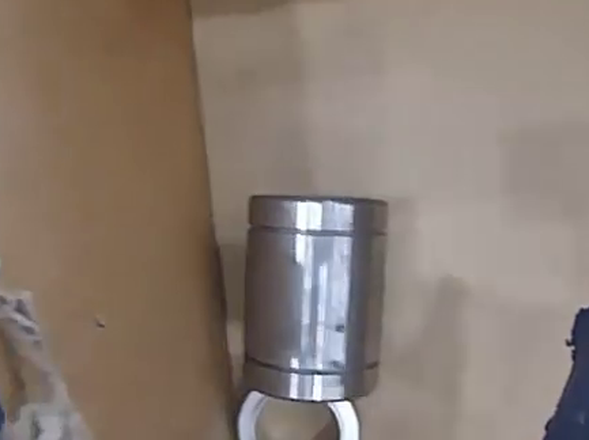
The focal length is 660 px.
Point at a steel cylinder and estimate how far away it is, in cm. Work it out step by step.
Pixel: (318, 317)
Edge pixels: (308, 402), (318, 197)
Span in pixels = √((318 − 308)² + (402 − 197)²) = 205 px
True span ≈ 6.9 cm
Distance = focal length × true span ÷ span in pixels = 660 × 6.9 ÷ 205 = 22.2 cm
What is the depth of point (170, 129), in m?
0.230
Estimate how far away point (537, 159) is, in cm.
24.7
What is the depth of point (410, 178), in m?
0.256
